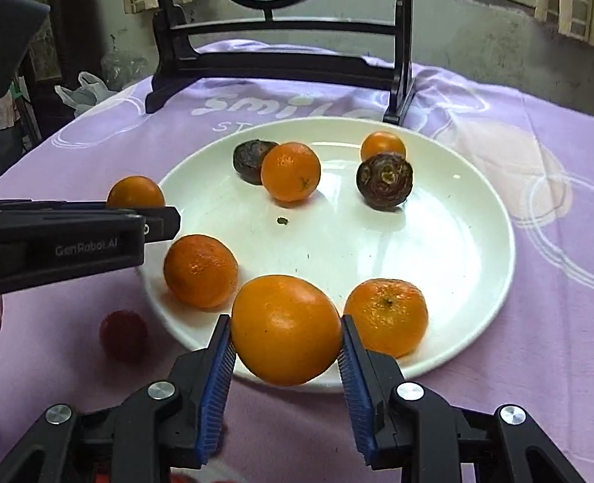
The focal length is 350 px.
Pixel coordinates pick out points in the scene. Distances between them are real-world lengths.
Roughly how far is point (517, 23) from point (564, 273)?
852mm

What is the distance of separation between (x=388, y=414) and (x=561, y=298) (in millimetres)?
199

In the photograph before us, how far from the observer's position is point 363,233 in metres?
0.24

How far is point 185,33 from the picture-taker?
0.43 metres

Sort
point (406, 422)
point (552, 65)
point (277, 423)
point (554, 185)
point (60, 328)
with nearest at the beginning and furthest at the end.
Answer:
point (406, 422)
point (277, 423)
point (60, 328)
point (554, 185)
point (552, 65)

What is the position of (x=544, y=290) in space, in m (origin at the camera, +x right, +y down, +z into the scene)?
(0.172, 0.034, 0.198)

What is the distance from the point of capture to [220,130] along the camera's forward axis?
0.36 metres

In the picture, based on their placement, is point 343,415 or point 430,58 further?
point 430,58

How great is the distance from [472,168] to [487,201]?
0.115ft

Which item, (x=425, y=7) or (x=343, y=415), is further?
(x=425, y=7)

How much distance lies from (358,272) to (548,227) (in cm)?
16.9

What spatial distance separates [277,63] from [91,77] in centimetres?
93.0

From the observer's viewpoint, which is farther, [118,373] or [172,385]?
[118,373]

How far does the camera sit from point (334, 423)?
159 millimetres

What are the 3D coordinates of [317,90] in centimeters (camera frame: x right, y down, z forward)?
(2.8, -19.8, 43.1)

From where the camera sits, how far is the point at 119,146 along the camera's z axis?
0.37 metres

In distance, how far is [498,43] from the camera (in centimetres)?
73.0

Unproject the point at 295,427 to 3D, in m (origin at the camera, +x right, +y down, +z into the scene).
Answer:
(0.000, 0.093, 0.159)

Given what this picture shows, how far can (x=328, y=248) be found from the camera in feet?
0.78

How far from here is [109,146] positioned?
373 mm

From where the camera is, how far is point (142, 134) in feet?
1.26

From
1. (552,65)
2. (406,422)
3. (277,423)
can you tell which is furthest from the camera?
(552,65)

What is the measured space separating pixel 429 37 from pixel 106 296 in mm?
989
